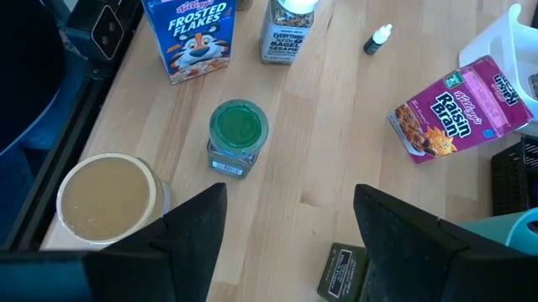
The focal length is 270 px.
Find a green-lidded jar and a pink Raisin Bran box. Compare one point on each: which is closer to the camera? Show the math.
Green-lidded jar: pixel (238, 122), depth ≈ 20.6 cm
Pink Raisin Bran box: pixel (467, 109), depth ≈ 24.9 cm
Depths: 20.6 < 24.9
Closer: green-lidded jar
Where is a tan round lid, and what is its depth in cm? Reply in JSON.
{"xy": [105, 201], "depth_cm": 17.2}
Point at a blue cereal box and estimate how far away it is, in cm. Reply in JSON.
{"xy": [191, 23], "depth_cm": 23.9}
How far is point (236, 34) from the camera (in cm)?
34.8
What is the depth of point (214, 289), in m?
0.27
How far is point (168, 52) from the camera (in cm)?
25.8
